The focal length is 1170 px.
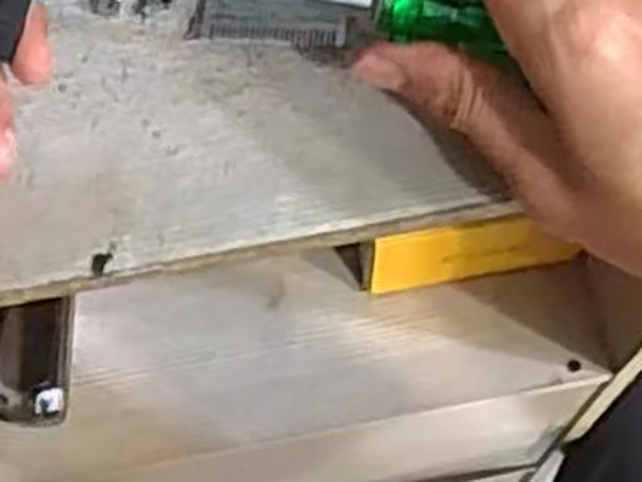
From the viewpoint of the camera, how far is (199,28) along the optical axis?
37.3cm

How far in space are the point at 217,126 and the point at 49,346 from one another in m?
0.266

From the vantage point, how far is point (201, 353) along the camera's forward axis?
61.6cm

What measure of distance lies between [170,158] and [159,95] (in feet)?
0.073

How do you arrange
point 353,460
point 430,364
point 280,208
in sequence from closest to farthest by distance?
point 280,208, point 430,364, point 353,460

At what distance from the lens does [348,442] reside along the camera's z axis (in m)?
0.795

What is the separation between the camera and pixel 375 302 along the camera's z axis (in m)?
0.625

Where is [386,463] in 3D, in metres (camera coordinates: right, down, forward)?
(0.045, 0.154, 0.818)

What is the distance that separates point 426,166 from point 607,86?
0.267 feet

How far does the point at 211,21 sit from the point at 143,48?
2.3cm

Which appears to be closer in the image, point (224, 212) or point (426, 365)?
point (224, 212)

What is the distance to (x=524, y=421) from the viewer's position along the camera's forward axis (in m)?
0.756

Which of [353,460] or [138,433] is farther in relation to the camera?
[353,460]

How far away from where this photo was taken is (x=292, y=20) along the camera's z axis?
0.371 metres

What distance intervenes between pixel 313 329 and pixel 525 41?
345 mm

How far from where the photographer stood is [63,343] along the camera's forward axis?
59.9 cm

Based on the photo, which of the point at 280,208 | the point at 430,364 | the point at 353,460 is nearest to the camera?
the point at 280,208

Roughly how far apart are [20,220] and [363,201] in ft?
0.340

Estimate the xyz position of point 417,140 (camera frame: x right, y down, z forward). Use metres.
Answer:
(0.030, -0.031, 0.358)

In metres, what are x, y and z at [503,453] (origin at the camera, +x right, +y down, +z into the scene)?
(0.123, 0.143, 0.796)

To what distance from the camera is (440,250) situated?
584 mm

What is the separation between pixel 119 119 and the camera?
364mm

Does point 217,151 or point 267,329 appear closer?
point 217,151
